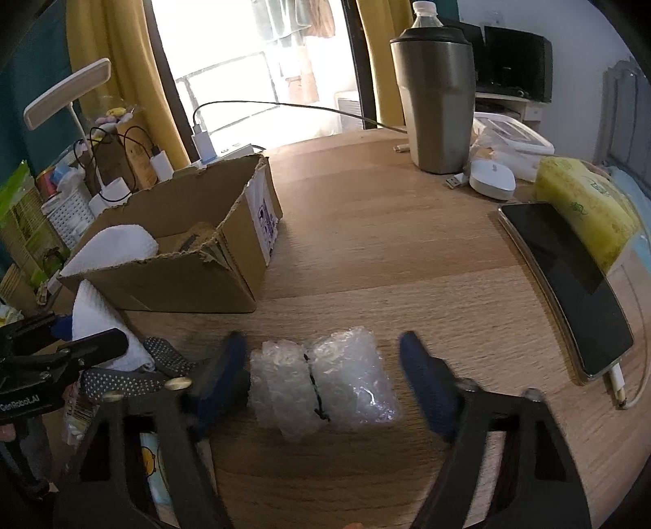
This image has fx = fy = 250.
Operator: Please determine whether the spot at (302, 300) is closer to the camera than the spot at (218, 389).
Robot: nope
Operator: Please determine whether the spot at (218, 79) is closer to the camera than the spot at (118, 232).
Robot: nope
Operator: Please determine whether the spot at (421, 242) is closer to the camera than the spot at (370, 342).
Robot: nope
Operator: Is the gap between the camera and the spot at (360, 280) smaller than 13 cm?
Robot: nope
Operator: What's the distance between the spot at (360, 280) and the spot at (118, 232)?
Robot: 25.5 cm
